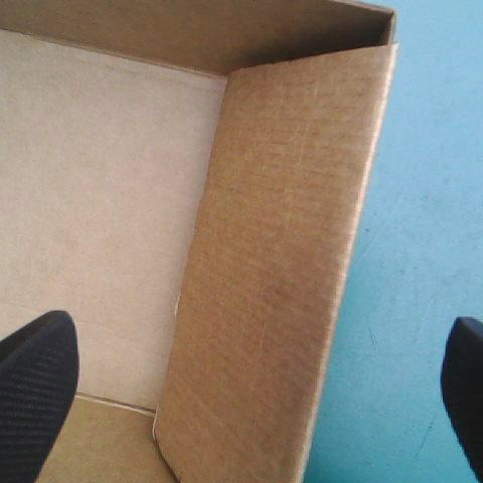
**To aim straight at the box @ column 153, row 168, how far up or down in the gripper's frame should the gripper travel? I need it in millimeters. Use a full sentence.**
From the hand camera's perspective, the box @ column 153, row 168 is offset from the gripper centerline by 5 mm up.

**The box @ column 153, row 168 — left of the gripper or not? Answer yes or no.**
yes

**gripper pushed 73 mm where it points... still short of the box @ column 153, row 168? Answer yes or no.**
yes

